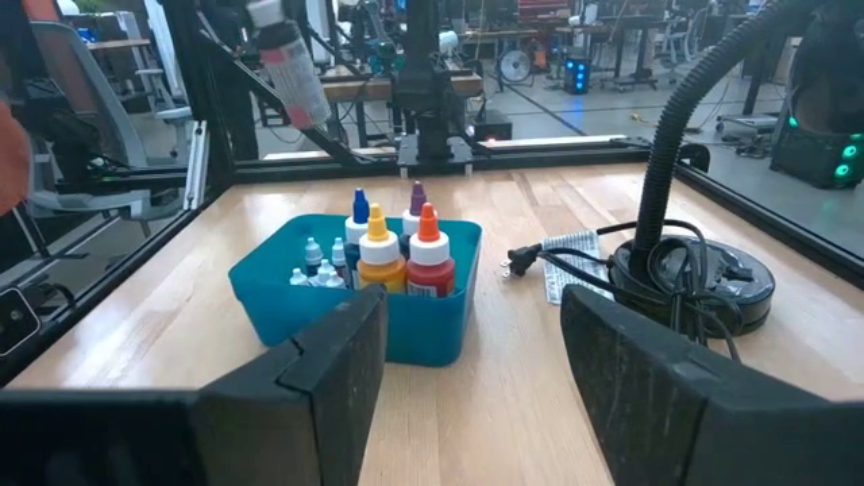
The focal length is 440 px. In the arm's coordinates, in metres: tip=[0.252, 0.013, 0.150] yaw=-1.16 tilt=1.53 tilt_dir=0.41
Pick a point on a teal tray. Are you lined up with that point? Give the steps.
Teal tray: pixel (277, 289)
Spot straight below the gripper: below the image
Offset right in the image ≈ -0.127 m
Offset up in the image ≈ 0.182 m
Image right, in the arm's axes = (cos(yaw), sin(yaw)) = (cos(-1.16), sin(-1.16)) = (0.399, -0.917)
Image up, in the arm's axes = (-sin(yaw), cos(yaw)) = (0.917, 0.399)
Move = offset right × image right + offset up × image up = -0.127 × (0.399, -0.917) + 0.182 × (0.917, 0.399) = (0.116, 0.189) m
New position = tip + move = (0.252, 0.013) + (0.116, 0.189) = (0.368, 0.202) m
Distance to move = √(0.116² + 0.189²) = 0.222 m
Lined up (within 0.02 m)? 0.222 ≥ 0.02, so no
